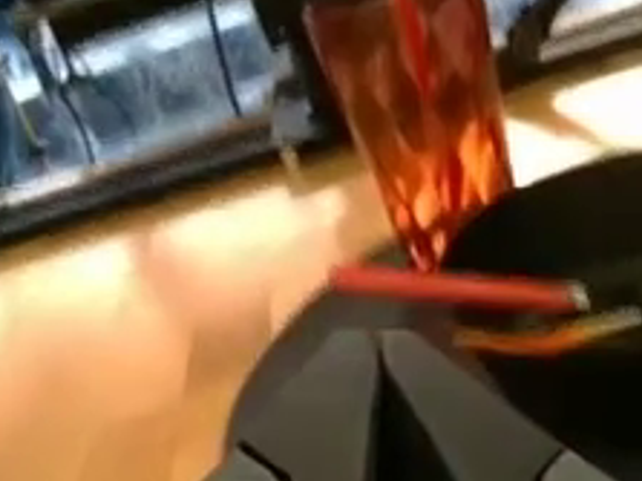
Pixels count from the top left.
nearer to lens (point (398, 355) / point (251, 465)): Point (251, 465).
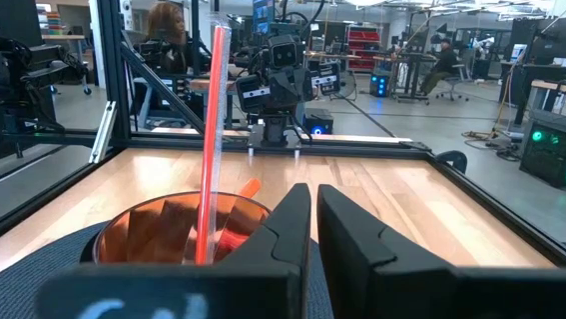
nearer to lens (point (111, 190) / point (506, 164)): Point (111, 190).
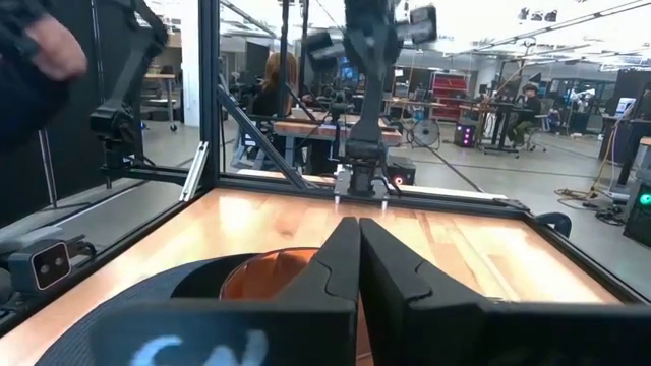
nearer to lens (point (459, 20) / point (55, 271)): Point (55, 271).
